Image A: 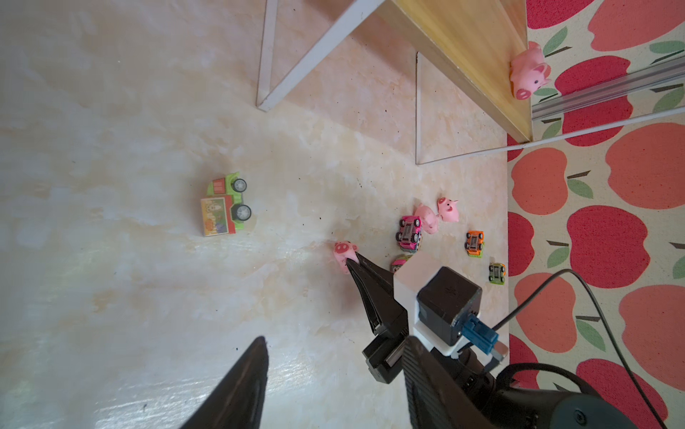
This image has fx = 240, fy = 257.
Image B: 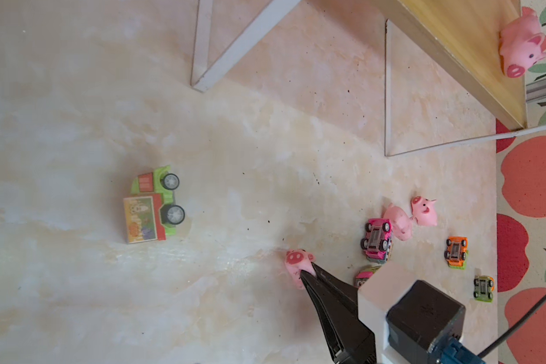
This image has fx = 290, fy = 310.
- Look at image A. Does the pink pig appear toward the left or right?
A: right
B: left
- A
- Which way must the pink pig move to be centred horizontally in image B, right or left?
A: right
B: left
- B
